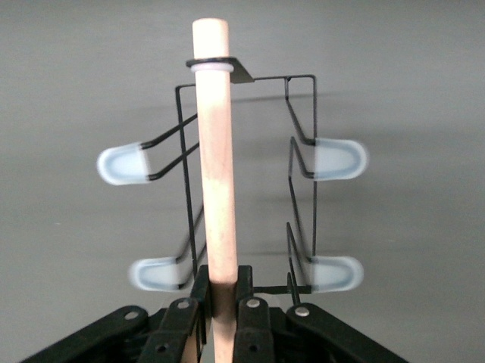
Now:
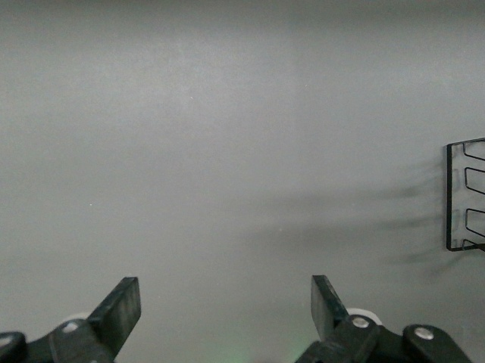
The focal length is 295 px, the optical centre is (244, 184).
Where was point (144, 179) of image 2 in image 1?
[119, 197]
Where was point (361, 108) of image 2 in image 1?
[415, 115]
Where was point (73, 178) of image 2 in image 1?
[32, 191]
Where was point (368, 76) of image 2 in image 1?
[433, 67]
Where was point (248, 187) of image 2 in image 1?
[251, 212]
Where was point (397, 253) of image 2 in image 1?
[439, 301]
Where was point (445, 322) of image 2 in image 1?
out of view
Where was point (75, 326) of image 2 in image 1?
on the gripper
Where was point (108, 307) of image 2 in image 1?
on the gripper
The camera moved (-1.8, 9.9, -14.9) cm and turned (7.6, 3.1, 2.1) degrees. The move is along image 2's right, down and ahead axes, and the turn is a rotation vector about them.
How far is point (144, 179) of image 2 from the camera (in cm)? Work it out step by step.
In image 1: (119, 197)
Lens distortion: small
Without the rotation = (119, 197) rotated by (-7.6, -3.1, -2.1) degrees = (99, 243)
Disparity in y = 243 - 179 = 64 px
Pixels from centre = 243 - 184 = 59 px
Depth = (focal length * move down - pixels from centre * move ahead) / disparity = (295 * 9.9 - 59 * (-14.9)) / 64 = (2920.5 - (-879.1)) / 64 = 3799.6 / 64 = 59.4 cm
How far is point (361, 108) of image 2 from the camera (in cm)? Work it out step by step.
In image 1: (415, 115)
Lens distortion: small
Without the rotation = (415, 115) rotated by (-7.6, -3.1, -2.1) degrees = (389, 151)
Disparity in y = 151 - 108 = 43 px
Pixels from centre = 151 - 184 = -33 px
Depth = (focal length * move down - pixels from centre * move ahead) / disparity = (295 * 9.9 - (-33) * (-14.9)) / 43 = (2920.5 - 491.7) / 43 = 2428.8 / 43 = 56.5 cm
